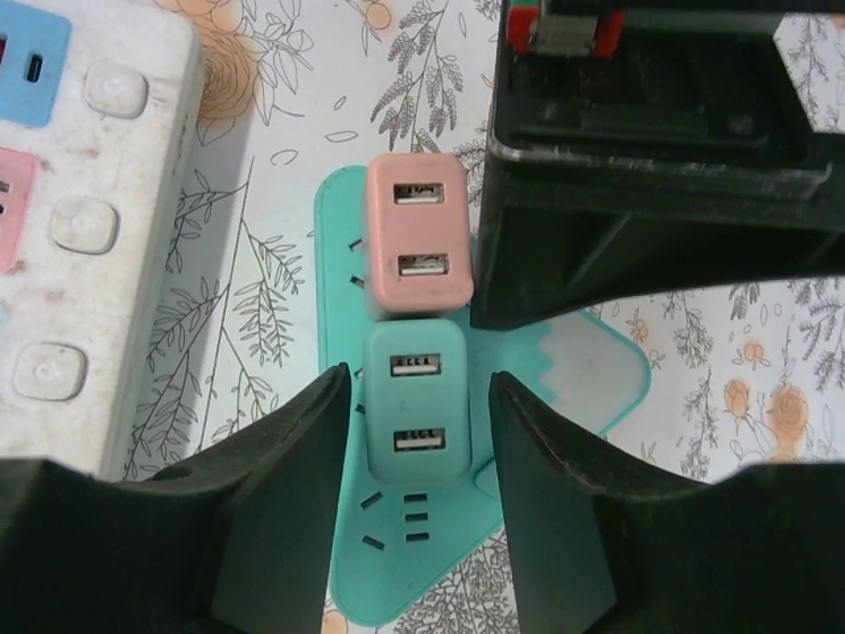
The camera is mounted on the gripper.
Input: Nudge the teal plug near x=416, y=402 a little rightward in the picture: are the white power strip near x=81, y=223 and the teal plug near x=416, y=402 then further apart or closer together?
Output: Further apart
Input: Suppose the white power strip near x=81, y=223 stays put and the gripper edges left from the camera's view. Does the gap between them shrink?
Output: Yes
